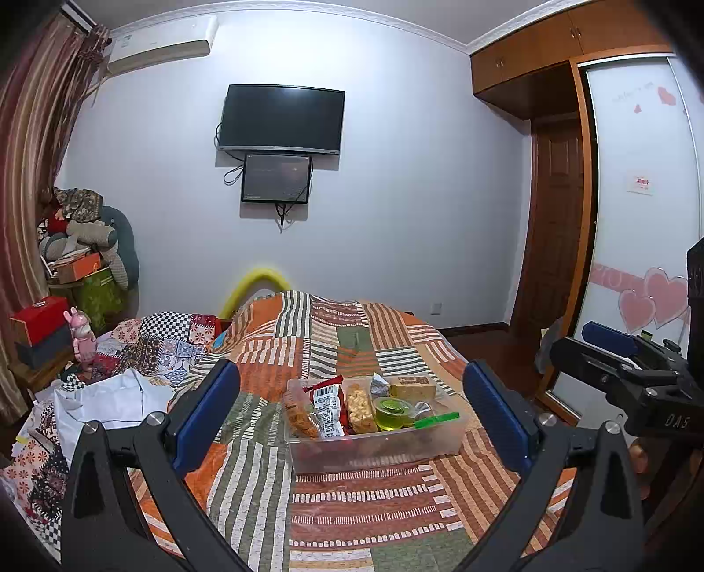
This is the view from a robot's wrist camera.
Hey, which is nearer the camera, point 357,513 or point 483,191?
point 357,513
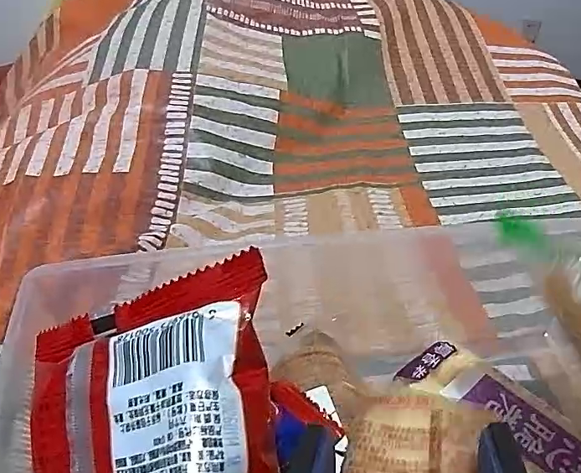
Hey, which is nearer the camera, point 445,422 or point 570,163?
point 445,422
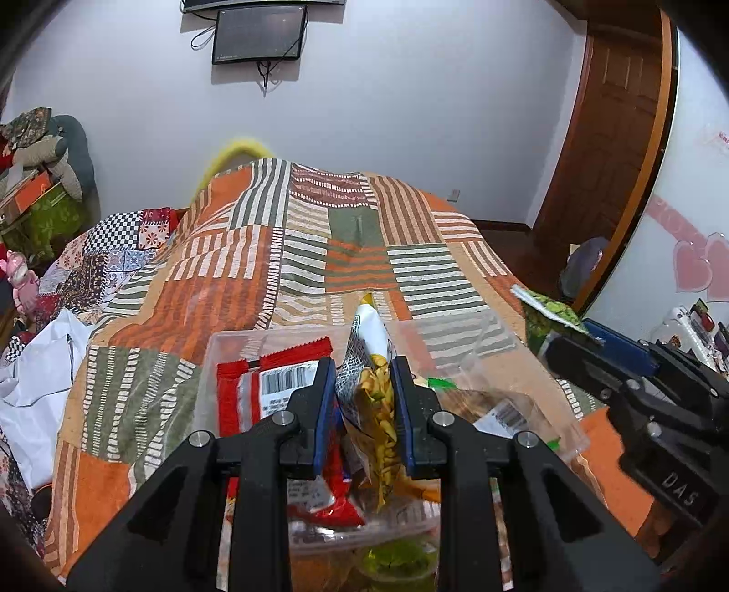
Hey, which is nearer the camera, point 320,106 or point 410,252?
point 410,252
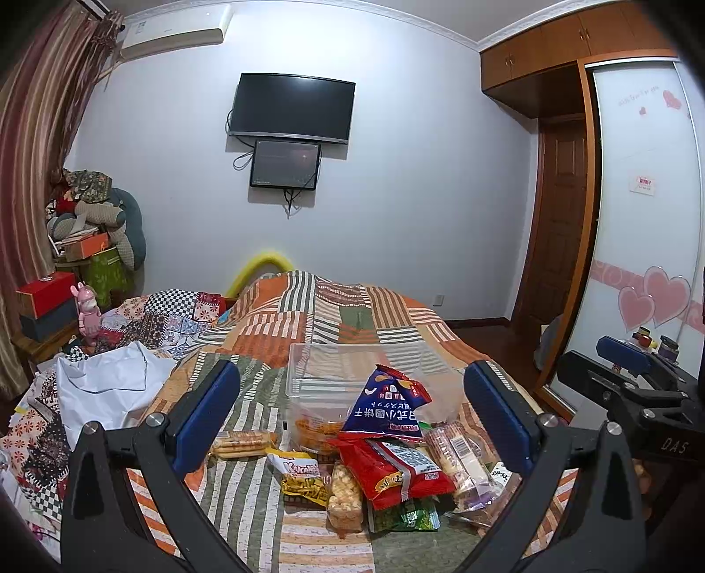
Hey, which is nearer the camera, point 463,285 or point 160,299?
point 160,299
